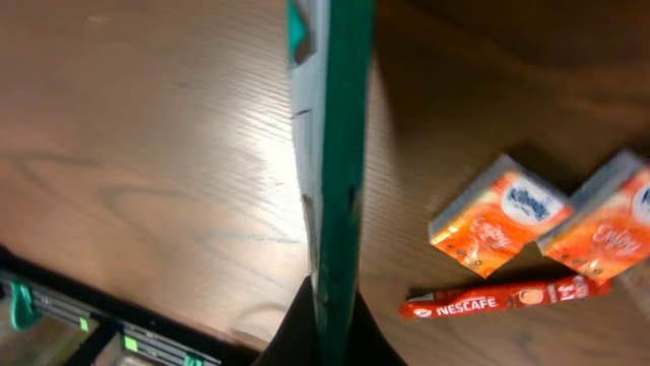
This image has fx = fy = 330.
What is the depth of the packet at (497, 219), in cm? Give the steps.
Real size ≈ 7.3 cm
Edges: (456, 259), (540, 180)
Apparent size = sqrt((540 - 456)^2 + (259 - 180)^2) = 115 px
Distance = focal length * real size / apparent size = 330 * 7.3 / 115 = 20.9 cm
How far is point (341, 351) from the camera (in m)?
0.059
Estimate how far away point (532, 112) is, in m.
0.193
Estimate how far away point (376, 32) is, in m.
0.191
